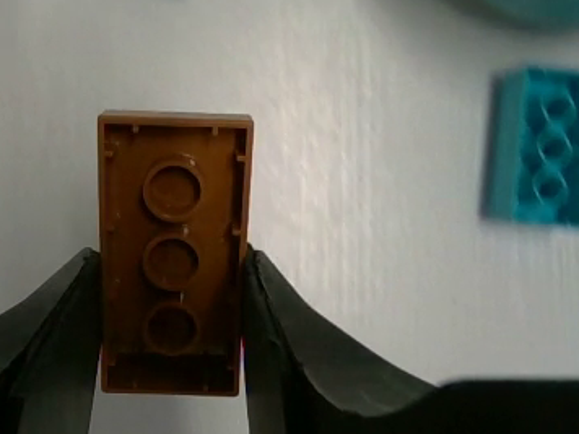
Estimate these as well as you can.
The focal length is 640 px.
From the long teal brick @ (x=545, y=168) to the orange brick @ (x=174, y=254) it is 19 centimeters.
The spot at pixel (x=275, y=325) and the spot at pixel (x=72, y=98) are 19 centimeters apart.
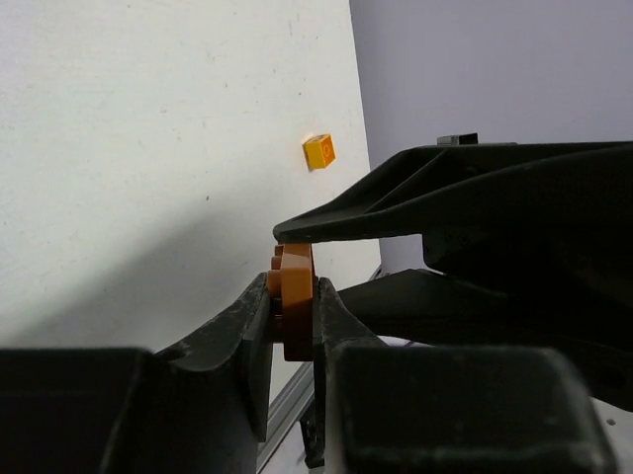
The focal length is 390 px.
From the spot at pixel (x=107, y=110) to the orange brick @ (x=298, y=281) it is 20 centimeters.
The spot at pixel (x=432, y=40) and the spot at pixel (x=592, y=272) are 56 centimeters apart.
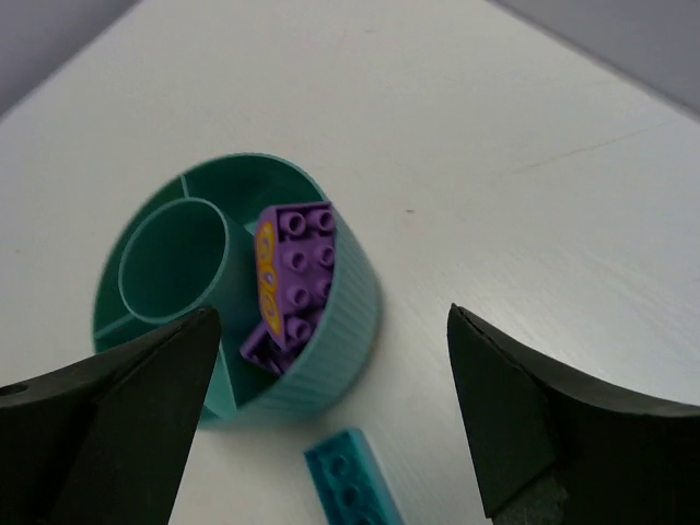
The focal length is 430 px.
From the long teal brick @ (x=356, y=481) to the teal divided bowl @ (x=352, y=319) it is 9 centimeters.
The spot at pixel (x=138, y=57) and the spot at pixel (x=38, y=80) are 19 centimeters apart.
